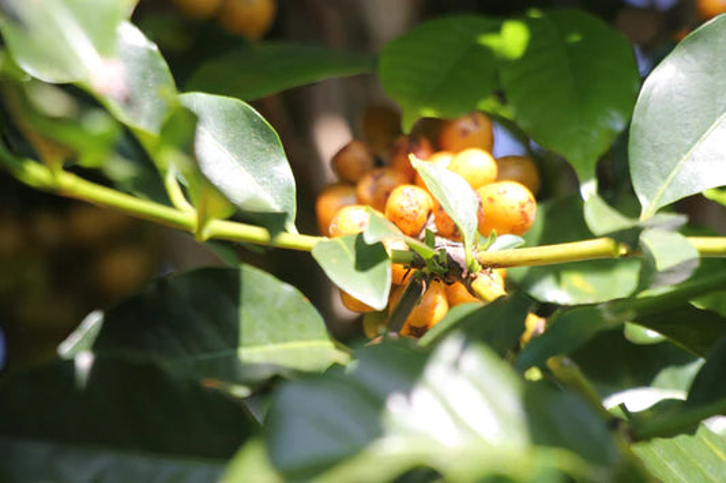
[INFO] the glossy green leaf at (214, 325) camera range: 29.2 centimeters.
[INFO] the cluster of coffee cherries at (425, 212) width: 5.0 centimeters.
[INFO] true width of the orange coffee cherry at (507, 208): 1.4 centimeters.
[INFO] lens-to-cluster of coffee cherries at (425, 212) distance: 31.4 centimeters.
